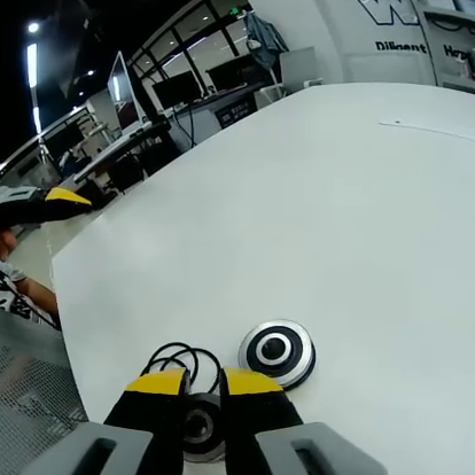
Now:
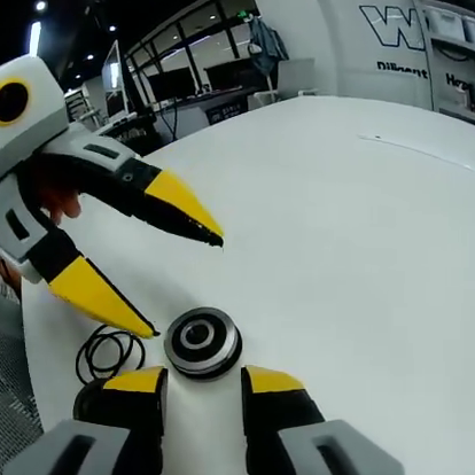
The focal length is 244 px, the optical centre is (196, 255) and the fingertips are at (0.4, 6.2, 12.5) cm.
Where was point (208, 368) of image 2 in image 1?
[288, 383]
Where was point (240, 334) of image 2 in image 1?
[314, 346]
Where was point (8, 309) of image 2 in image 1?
[44, 332]
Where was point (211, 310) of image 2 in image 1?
[283, 322]
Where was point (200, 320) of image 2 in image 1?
[274, 334]
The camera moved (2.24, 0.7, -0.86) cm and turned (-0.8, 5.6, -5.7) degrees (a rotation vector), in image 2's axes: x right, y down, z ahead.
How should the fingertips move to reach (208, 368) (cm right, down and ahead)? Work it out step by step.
In image 1: (288, 383)
Lens distortion: too large to triangulate
Estimated depth ≈ 11.6 cm
Right of the camera ≈ 0.6 cm
Down from the camera ≈ 5.8 cm
Offset = (right, down, depth) − fingertips = (0.6, 5.8, 11.6) − (0.4, 6.2, 12.5) = (0.2, -0.4, -0.9) cm
Would closing now pinch that exact spot? yes
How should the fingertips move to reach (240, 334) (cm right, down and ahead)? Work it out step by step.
In image 1: (314, 346)
Lens distortion: too large to triangulate
Estimated depth ≈ 13.5 cm
Right of the camera ≈ 2.6 cm
Down from the camera ≈ 4.6 cm
Offset = (right, down, depth) − fingertips = (2.6, 4.6, 13.5) − (0.4, 6.2, 12.5) = (2.2, -1.6, 1.0) cm
Would closing now pinch that exact spot? maybe
